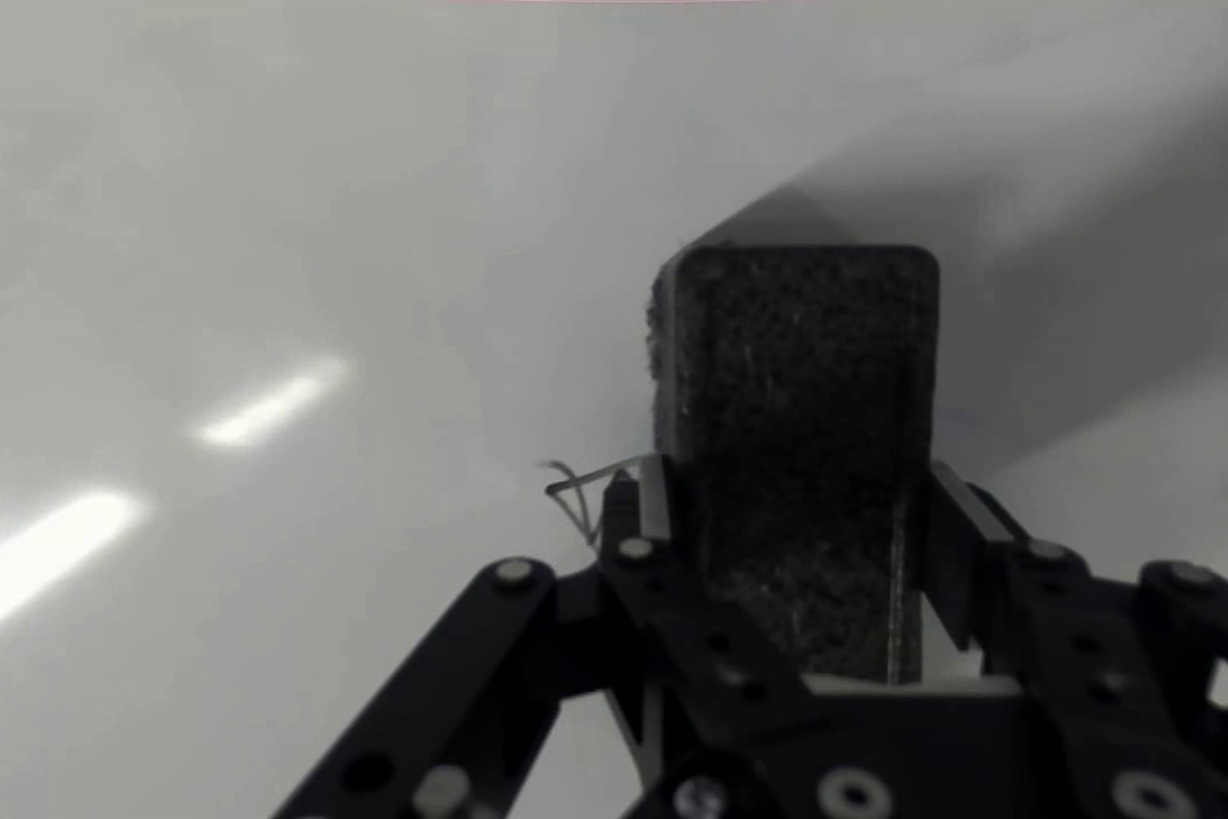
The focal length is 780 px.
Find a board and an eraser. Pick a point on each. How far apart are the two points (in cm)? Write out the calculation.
Board: pixel (375, 229), depth ≈ 18.6 cm
Eraser: pixel (807, 353), depth ≈ 14.8 cm
Gap across the image ≈ 10.0 cm
Depth gap = 18.6 - 14.8 = 3.8 cm
Distance = sqrt(gap across the image^2 + depth gap^2) = sqrt(10.0^2 + 3.8^2) = 10.7 cm
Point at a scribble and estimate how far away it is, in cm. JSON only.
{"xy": [577, 485], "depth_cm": 20.2}
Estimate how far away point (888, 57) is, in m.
0.177
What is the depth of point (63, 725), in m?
0.221
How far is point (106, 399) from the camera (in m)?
0.195
